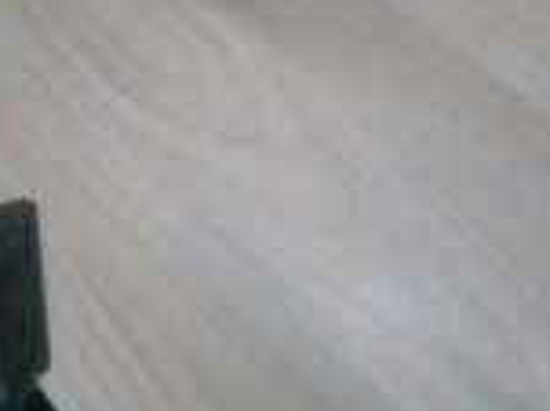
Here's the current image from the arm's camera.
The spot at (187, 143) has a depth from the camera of 7 inches.
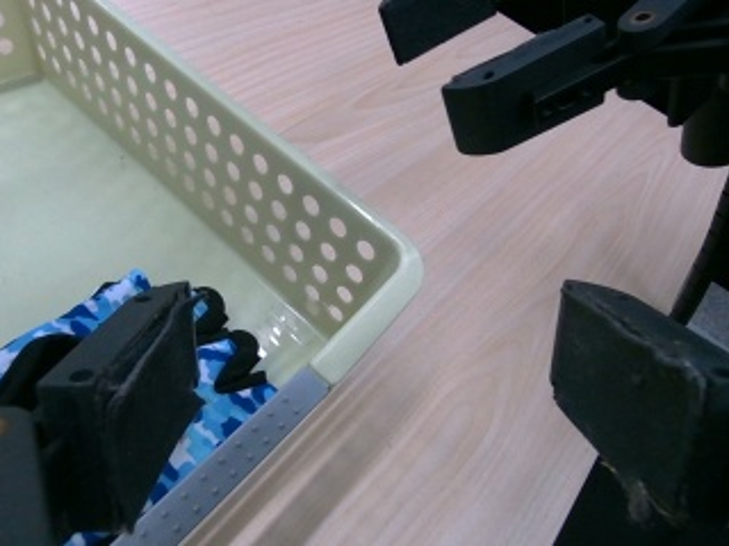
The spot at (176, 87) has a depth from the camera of 9 inches.
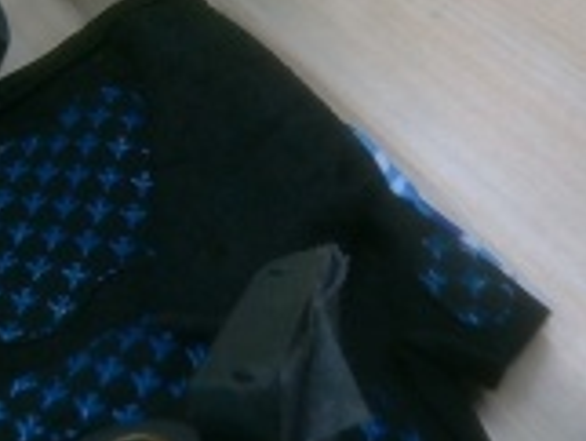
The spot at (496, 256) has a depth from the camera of 6 inches.
